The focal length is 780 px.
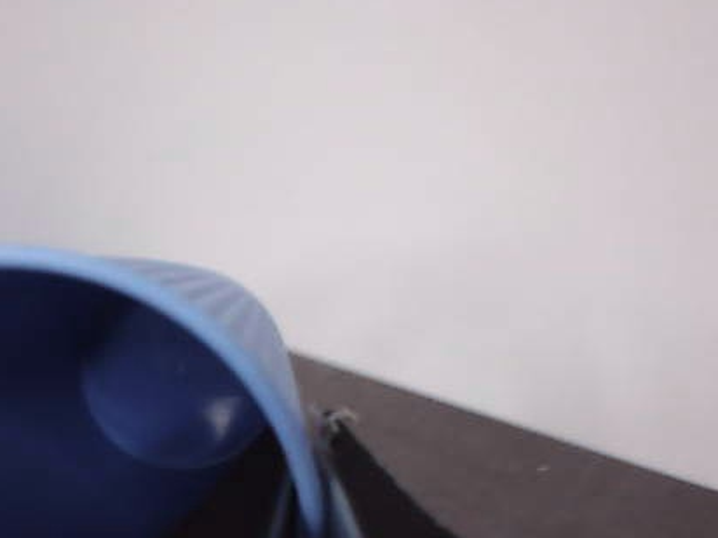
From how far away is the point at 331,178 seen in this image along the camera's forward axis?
0.88 metres

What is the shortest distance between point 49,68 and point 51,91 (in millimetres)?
30

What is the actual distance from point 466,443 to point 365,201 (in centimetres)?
28.2

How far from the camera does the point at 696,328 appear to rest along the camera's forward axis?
72.6 centimetres

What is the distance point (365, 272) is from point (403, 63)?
0.24 m

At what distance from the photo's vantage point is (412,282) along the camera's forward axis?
0.87 m

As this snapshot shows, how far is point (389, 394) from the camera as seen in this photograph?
922 millimetres

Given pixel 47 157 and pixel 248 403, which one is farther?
pixel 47 157

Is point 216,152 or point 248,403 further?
point 216,152

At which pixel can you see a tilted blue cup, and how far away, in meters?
(4, 443), 0.167 meters

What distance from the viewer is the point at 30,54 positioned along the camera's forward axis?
1043mm

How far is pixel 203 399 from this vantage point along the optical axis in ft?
0.68

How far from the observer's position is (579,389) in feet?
2.67

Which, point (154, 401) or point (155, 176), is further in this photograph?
point (155, 176)

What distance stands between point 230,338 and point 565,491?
735 mm

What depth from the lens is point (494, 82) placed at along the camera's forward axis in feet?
2.44

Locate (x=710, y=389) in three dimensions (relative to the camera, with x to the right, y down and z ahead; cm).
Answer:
(32.0, 11.1, 74.1)

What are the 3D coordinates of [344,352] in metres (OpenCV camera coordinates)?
(-0.018, 0.103, 0.961)
